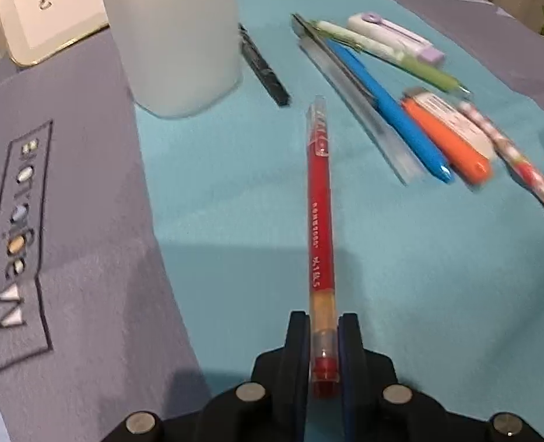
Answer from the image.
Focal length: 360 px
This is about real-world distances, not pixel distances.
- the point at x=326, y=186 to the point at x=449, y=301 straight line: 7.1 cm
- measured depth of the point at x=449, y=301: 12.7 cm
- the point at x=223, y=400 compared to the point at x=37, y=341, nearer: The point at x=223, y=400
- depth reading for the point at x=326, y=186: 15.4 cm
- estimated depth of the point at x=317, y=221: 14.5 cm
